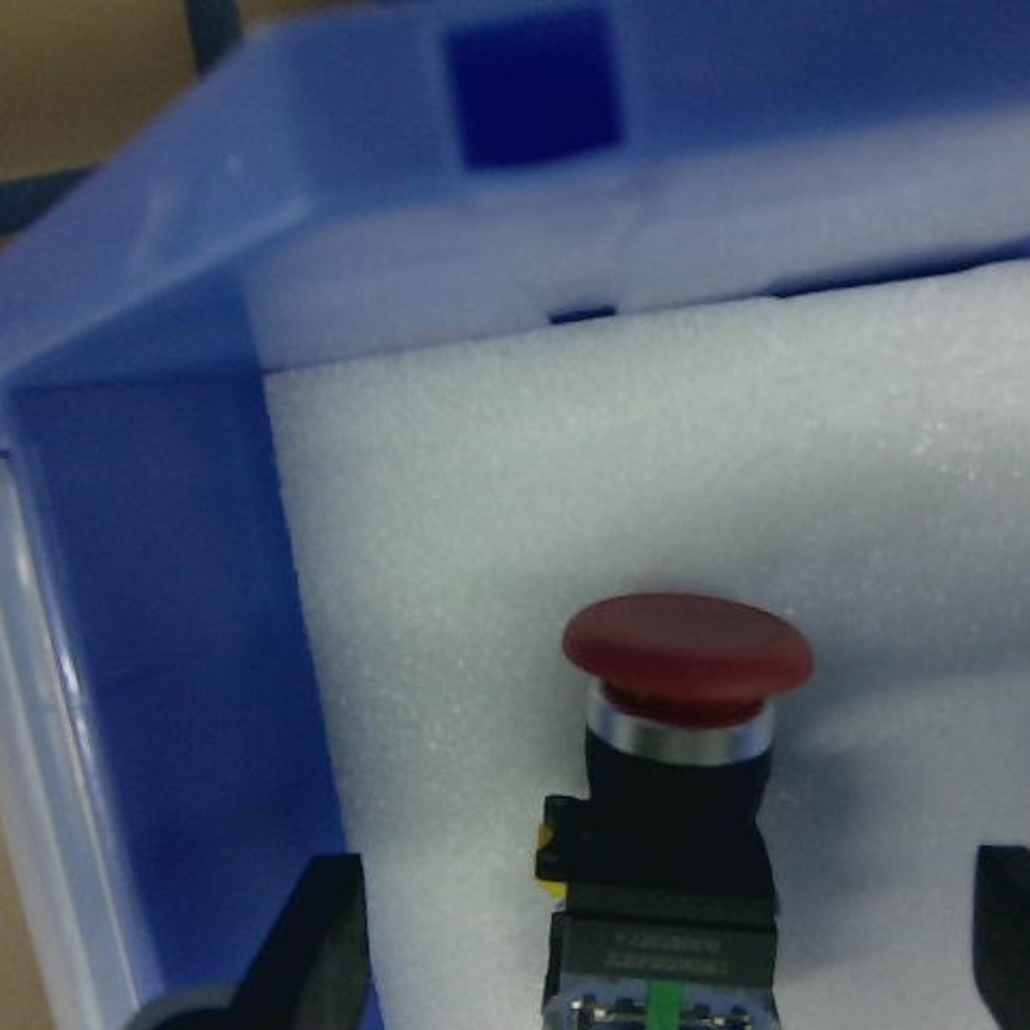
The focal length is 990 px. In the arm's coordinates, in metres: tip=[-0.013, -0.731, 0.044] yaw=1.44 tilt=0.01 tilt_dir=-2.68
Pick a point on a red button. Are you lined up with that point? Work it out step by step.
Red button: pixel (681, 659)
Going straight down, the gripper lands at: (662, 875)
Offset right in the image ≈ 0.002 m
Offset up in the image ≈ 0.040 m
Image right, in the arm's axes = (cos(yaw), sin(yaw)) = (cos(1.44), sin(1.44)) = (0.130, 0.991)
Image up, in the arm's axes = (-sin(yaw), cos(yaw)) = (-0.991, 0.130)
Move = offset right × image right + offset up × image up = 0.002 × (0.130, 0.991) + 0.040 × (-0.991, 0.130) = (-0.039, 0.007) m
New position = tip + move = (-0.013, -0.731) + (-0.039, 0.007) = (-0.052, -0.724) m
Length of the move = √((-0.039)² + 0.007²) = 0.040 m
Lined up (within 0.02 m)? 0.040 ≥ 0.02, so no
